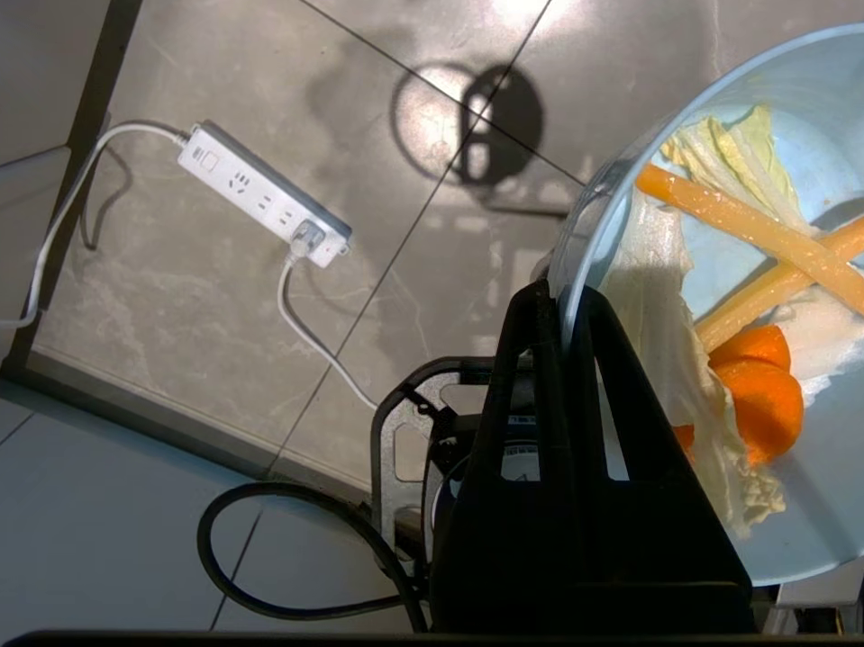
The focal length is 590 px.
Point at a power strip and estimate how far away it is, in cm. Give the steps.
Location: (216, 159)
Edge pixels: (250, 215), (280, 175)
Size in pixels = √((280 - 250)² + (215 - 175)²) = 50 px
Real size ≈ 6.2 cm
Distance = focal length × real size / size in pixels = 590 × 6.2 / 50 = 73.2 cm
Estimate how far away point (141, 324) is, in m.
0.825
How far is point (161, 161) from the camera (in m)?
0.712
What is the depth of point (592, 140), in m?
0.723
